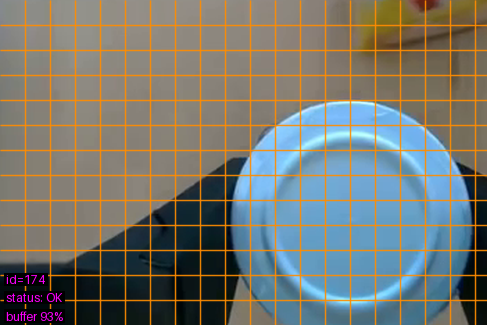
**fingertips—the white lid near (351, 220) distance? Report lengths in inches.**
~1.1 in.

